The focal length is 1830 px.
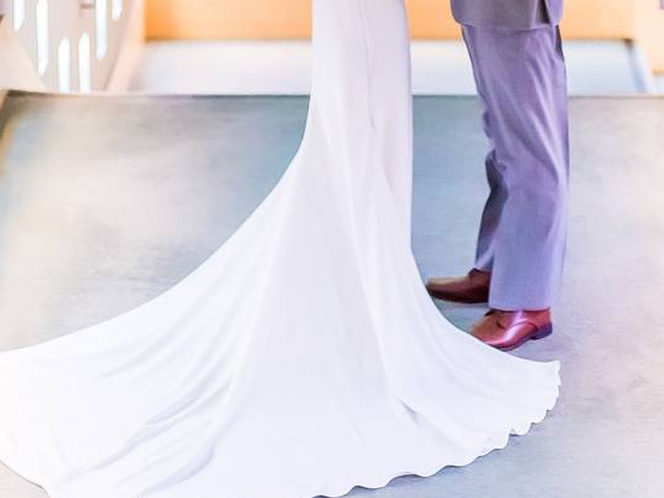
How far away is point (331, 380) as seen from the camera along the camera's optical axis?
4363mm

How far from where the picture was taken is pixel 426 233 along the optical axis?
557 cm

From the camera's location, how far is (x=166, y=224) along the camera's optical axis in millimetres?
5630

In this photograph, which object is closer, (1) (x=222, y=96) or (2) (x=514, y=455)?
(2) (x=514, y=455)

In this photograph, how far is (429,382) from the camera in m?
4.46

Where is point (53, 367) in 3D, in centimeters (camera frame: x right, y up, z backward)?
(-70, -30, -464)

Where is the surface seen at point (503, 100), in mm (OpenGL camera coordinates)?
(449, 387, -4785)

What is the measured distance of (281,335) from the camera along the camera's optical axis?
14.4 ft

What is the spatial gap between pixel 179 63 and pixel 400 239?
21.4 feet

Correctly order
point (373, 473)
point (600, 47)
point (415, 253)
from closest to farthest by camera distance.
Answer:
point (373, 473) → point (415, 253) → point (600, 47)

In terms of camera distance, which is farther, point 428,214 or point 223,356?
point 428,214

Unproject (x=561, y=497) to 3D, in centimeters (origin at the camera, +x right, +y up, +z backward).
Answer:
(52, -56, -411)

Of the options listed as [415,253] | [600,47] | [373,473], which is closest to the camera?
[373,473]

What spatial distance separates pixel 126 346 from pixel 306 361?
1.79ft

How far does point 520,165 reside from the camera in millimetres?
4811

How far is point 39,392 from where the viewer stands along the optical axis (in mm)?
4541

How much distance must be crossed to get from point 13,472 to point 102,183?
1.78m

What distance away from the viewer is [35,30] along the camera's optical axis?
730cm

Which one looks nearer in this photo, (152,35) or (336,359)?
(336,359)

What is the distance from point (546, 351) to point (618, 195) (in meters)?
1.04

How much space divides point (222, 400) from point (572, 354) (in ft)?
3.32

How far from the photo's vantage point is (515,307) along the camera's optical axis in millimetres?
4857

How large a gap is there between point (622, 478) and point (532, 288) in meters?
0.79
